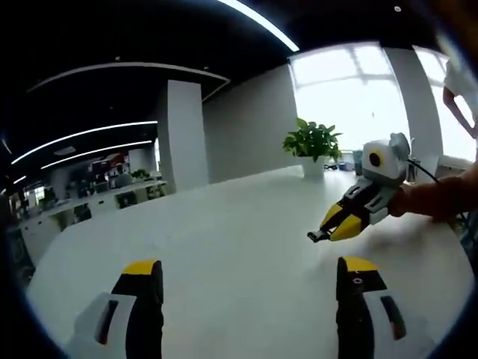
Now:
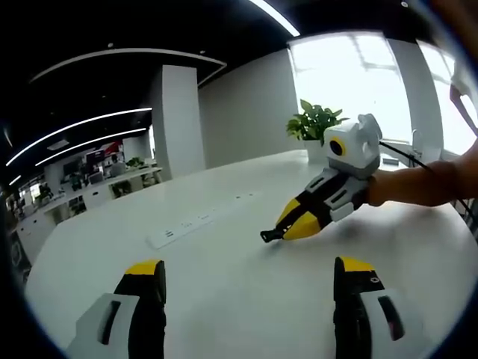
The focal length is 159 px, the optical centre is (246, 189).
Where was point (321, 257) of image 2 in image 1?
[286, 259]
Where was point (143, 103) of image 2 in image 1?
[149, 116]
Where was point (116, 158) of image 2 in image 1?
[121, 169]
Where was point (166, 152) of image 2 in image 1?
[171, 166]
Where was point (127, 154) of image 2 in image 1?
[132, 165]
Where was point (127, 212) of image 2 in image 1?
[133, 220]
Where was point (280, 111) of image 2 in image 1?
[281, 127]
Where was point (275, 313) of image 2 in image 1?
[237, 296]
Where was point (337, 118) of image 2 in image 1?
[331, 134]
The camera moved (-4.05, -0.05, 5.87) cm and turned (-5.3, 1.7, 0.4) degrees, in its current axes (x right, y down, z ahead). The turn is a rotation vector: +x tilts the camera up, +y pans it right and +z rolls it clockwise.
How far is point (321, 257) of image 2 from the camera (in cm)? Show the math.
In image 1: (286, 259)
Lens distortion: too large to triangulate
Estimated depth ≈ 17.1 cm
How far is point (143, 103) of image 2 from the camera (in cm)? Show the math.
In image 1: (149, 116)
Lens distortion: too large to triangulate
Estimated depth ≈ 334.8 cm
